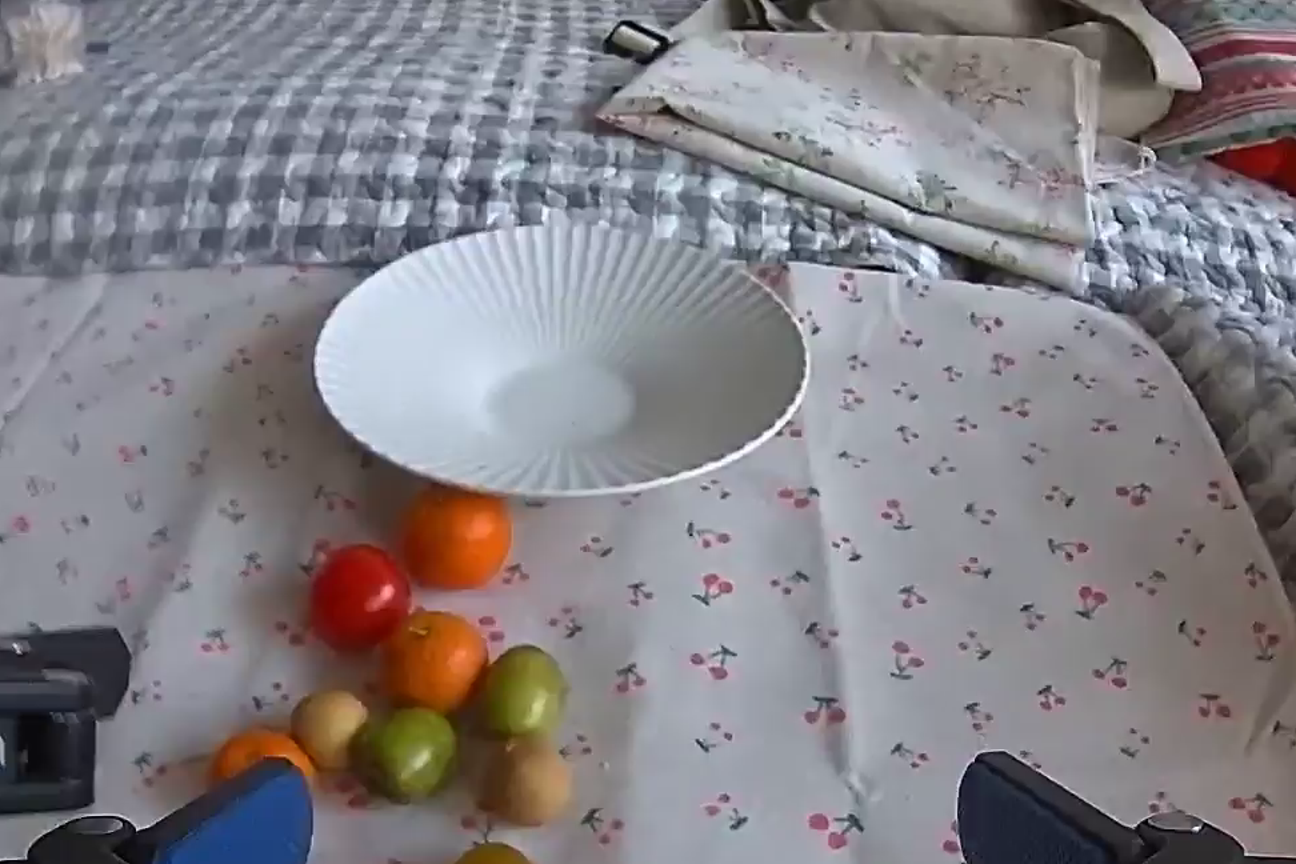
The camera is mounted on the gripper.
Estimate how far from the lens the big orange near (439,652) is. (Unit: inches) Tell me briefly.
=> 12.5 inches or so.
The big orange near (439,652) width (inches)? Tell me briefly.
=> Approximately 1.3 inches.
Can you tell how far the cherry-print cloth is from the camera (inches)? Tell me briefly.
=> Close to 16.0 inches.
